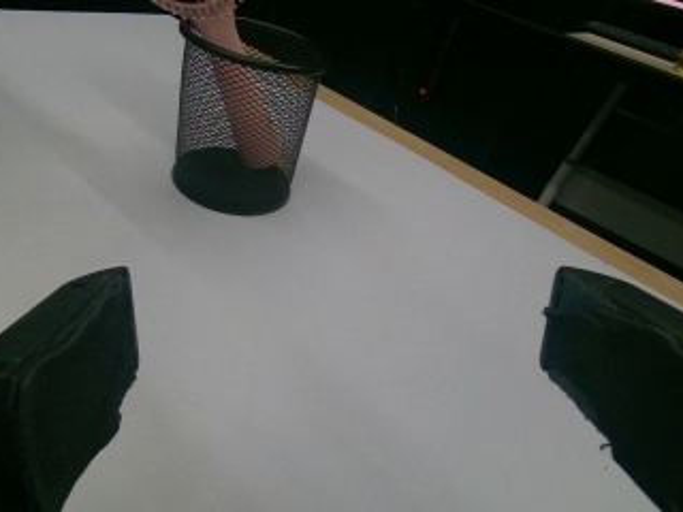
[INFO] the point at [425, 126] range from camera: 78.5 inches
[INFO] the point at [553, 231] depth: 17.9 inches
[INFO] depth to the point at [18, 357]: 2.2 inches
